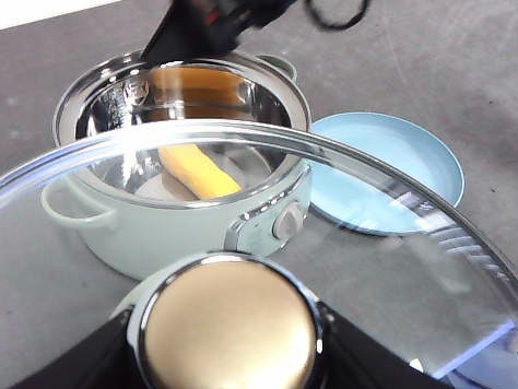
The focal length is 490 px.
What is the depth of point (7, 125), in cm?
66.1
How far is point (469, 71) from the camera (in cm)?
75.0
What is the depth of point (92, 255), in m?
0.511
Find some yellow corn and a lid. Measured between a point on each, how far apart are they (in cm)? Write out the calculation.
Yellow corn: pixel (216, 180), depth ~ 41.0 cm
Lid: pixel (13, 279), depth ~ 49.8 cm
Gap across the image ~ 22.4 cm
Depth gap = 49.8 - 41.0 = 8.8 cm
Distance = sqrt(gap across the image**2 + depth gap**2) = sqrt(22.4**2 + 8.8**2) = 24.1 cm
